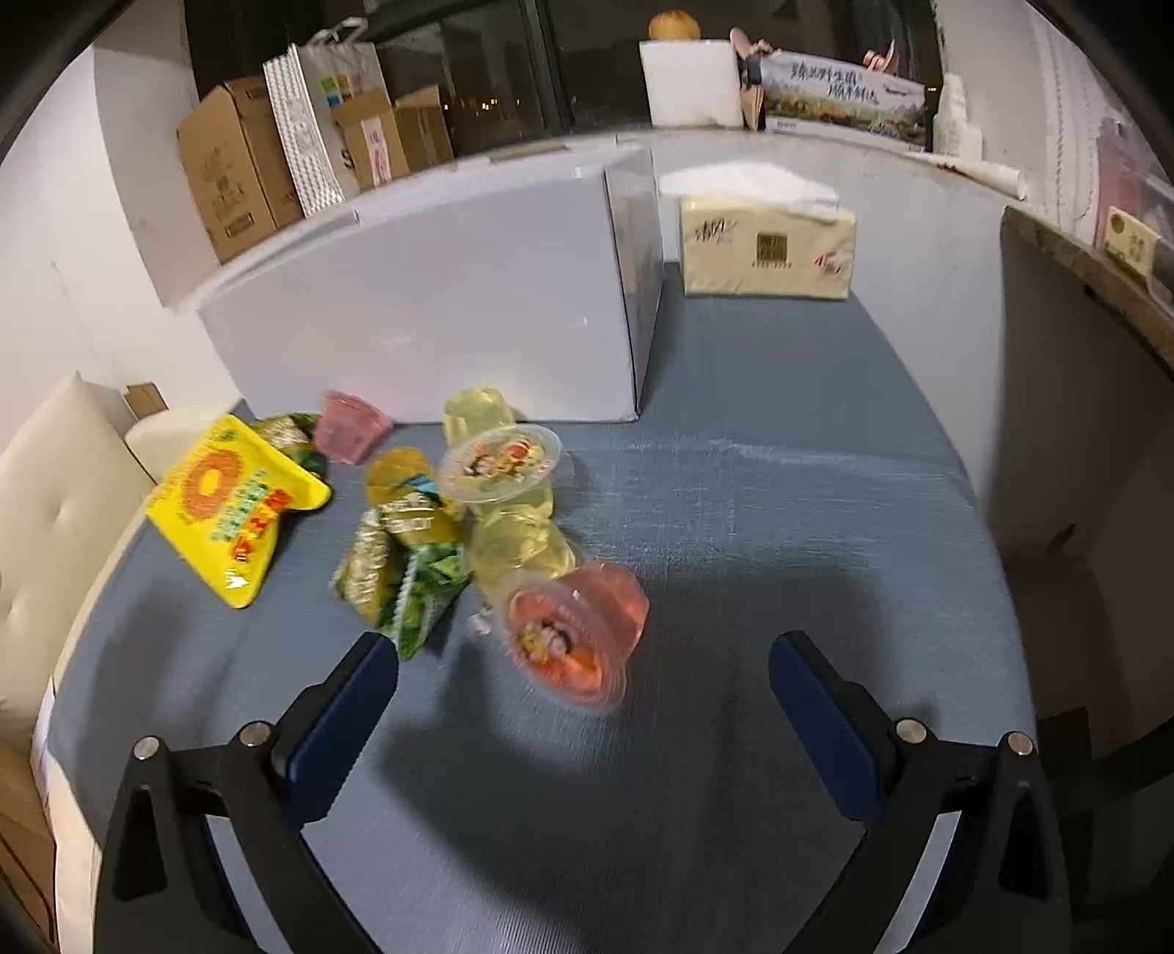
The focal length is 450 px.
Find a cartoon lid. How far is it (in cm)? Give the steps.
Pixel: (495, 465)
Edges: (441, 493), (556, 435)
Span in pixels = √((556 − 441)² + (493 − 435)²) = 129 px
Real span ≈ 4.8 cm
Distance from the camera = focal length × real span / span in pixels = 450 × 4.8 / 129 = 16.7 cm
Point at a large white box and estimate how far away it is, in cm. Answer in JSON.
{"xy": [515, 276], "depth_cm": 16.6}
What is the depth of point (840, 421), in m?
0.20
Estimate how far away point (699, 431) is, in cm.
20.5
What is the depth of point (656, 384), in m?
0.23
